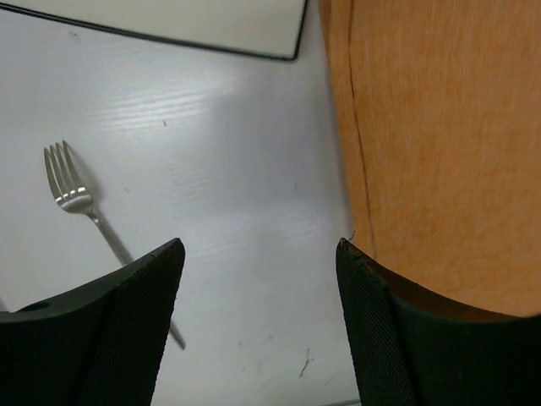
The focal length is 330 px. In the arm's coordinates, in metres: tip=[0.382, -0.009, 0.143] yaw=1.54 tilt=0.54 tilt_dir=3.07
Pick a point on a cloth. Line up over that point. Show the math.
Cloth: at (439, 144)
Going straight down, the gripper lands at: (260, 172)
Offset right in the image: about 0.143 m
Offset up in the image: about 0.024 m
Image right, in the arm's axes = (cos(yaw), sin(yaw)) = (cos(1.54), sin(1.54)) = (0.031, 1.000)
Image up, in the arm's axes = (-sin(yaw), cos(yaw)) = (-1.000, 0.031)
Move = offset right * image right + offset up * image up = 0.143 * (0.031, 1.000) + 0.024 * (-1.000, 0.031) = (-0.020, 0.144) m
Target = tip + move = (0.382, -0.009) + (-0.020, 0.144) = (0.362, 0.135) m
Distance to move = sqrt((-0.020)^2 + 0.144^2) = 0.145 m
Lined up already (within 0.02 m)? 0.145 >= 0.02, so no
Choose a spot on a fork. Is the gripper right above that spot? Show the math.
Fork: at (72, 190)
Going straight down, the gripper lands at: (260, 172)
Offset right in the image: about -0.151 m
Offset up in the image: about -0.012 m
Image right, in the arm's axes = (cos(yaw), sin(yaw)) = (cos(1.54), sin(1.54)) = (0.031, 1.000)
Image up, in the arm's axes = (-sin(yaw), cos(yaw)) = (-1.000, 0.031)
Move = offset right * image right + offset up * image up = -0.151 * (0.031, 1.000) + (-0.012) * (-1.000, 0.031) = (0.007, -0.151) m
Target = tip + move = (0.382, -0.009) + (0.007, -0.151) = (0.389, -0.160) m
Distance to move = sqrt(0.007^2 + (-0.151)^2) = 0.151 m
Lined up (within 0.02 m)? 0.151 >= 0.02, so no
